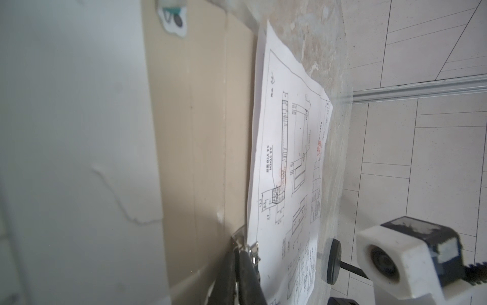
Specify the displacement of the fingertips to the white line-drawn sheet seen at [293, 107], resolved along the gripper's left-right, up-down and forward-back axes. [mm]
=> 50 millimetres to the right, then 62 millimetres up, then 85 millimetres forward
